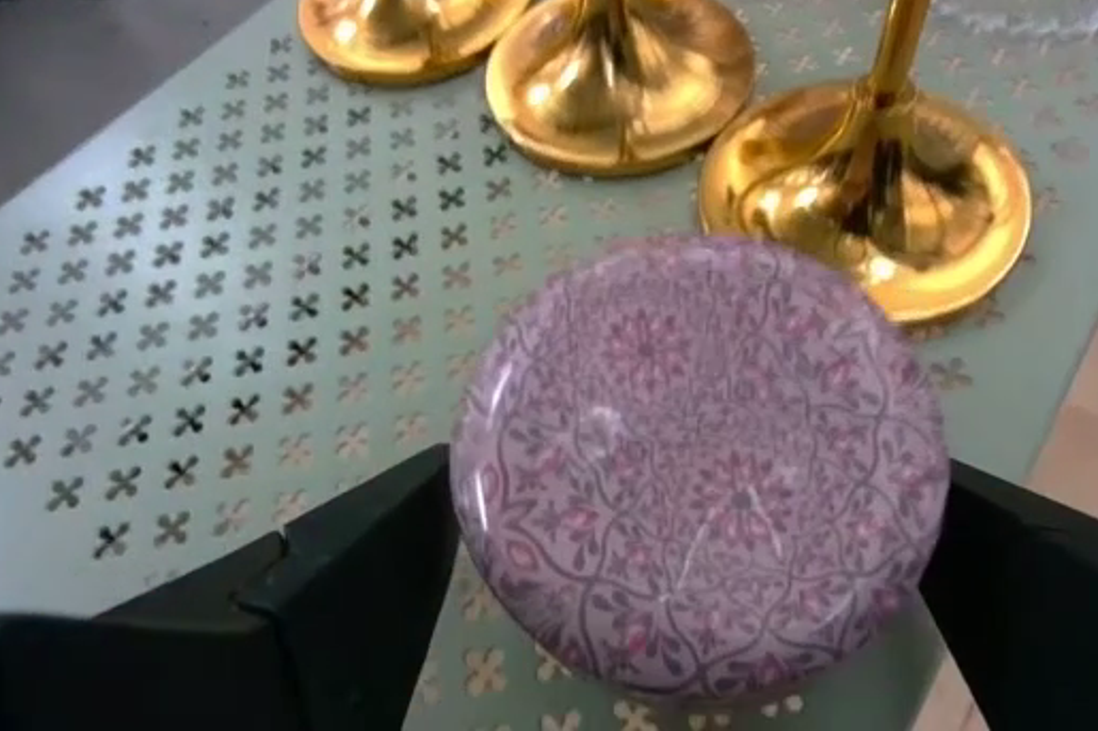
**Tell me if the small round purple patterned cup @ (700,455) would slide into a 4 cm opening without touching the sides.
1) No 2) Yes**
1

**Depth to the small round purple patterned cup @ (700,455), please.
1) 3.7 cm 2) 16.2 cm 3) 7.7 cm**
3

